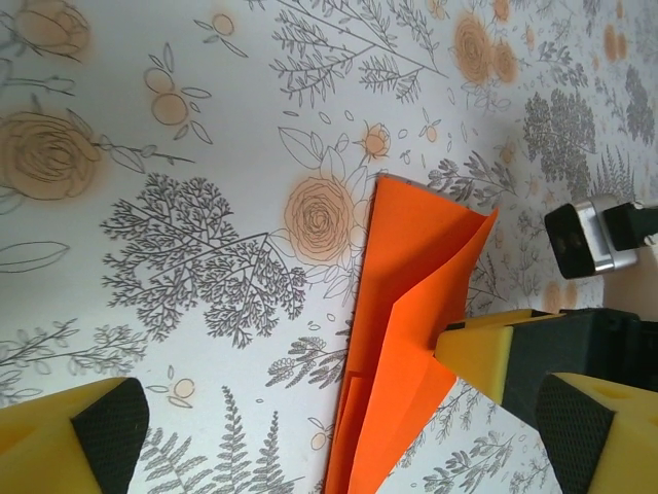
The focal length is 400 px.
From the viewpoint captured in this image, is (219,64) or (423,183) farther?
(423,183)

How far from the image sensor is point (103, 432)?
3.09 inches

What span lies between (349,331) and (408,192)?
0.081 metres

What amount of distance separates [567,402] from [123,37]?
0.166 m

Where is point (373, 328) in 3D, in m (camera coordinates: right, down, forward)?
(0.021, 0.041, 0.205)

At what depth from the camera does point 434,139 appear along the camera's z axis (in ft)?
0.790

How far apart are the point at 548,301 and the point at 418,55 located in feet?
0.772

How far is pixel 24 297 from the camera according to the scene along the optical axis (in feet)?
0.387

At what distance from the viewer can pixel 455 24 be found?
9.97 inches

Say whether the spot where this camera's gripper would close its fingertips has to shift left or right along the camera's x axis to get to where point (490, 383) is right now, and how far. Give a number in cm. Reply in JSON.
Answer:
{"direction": "right", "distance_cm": 6.9}

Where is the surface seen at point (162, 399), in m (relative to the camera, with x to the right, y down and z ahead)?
(-0.061, 0.055, 0.143)

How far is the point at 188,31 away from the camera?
14.8 cm

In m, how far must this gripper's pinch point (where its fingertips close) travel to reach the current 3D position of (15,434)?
0.063

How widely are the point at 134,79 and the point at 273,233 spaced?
0.076 m

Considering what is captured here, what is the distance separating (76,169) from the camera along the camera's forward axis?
12.6 cm

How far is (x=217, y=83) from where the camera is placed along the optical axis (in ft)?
0.509

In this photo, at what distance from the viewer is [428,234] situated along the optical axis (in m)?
0.227

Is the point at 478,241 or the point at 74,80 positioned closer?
the point at 74,80

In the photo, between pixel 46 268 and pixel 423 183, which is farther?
pixel 423 183

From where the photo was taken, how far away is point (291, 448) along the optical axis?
0.584ft

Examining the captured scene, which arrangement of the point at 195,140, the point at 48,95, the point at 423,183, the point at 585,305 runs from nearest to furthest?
the point at 48,95 < the point at 195,140 < the point at 423,183 < the point at 585,305

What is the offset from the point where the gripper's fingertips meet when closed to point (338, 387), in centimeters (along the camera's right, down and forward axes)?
(0.1, 3.4, 10.2)

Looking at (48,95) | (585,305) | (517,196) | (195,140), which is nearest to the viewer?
(48,95)

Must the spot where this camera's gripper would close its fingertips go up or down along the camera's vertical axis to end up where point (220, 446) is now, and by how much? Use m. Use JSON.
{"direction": "down", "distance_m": 0.044}

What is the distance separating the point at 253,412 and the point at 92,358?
6.7cm

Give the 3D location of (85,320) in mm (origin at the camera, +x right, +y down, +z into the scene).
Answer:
(-80, 24, 128)

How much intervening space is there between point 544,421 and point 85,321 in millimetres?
134
